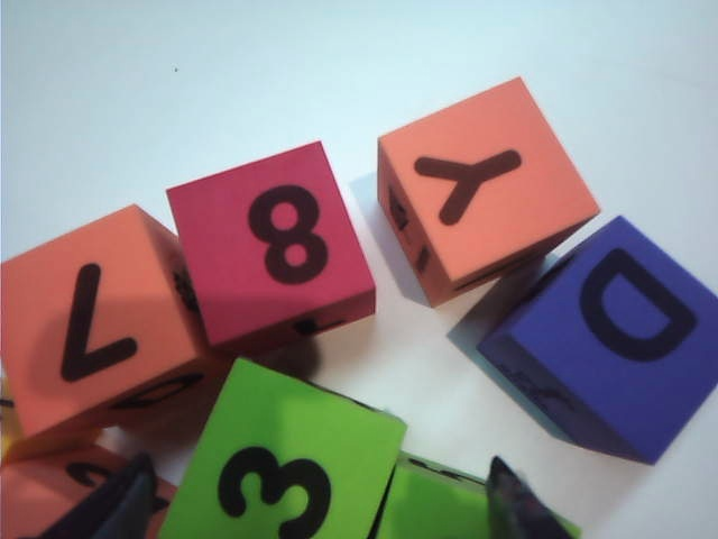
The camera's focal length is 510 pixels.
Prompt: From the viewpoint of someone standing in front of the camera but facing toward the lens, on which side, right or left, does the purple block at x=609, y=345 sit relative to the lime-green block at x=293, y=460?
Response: left

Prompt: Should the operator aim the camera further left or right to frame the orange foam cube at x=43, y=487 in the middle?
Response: left

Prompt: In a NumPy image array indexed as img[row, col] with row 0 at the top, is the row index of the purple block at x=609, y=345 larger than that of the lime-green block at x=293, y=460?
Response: no

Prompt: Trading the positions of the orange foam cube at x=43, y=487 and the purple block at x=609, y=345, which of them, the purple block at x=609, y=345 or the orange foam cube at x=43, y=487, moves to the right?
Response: the orange foam cube

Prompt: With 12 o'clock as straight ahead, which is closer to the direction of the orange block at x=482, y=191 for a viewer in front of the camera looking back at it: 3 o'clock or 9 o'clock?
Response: 9 o'clock

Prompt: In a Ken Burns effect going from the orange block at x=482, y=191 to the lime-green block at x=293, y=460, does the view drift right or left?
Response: left

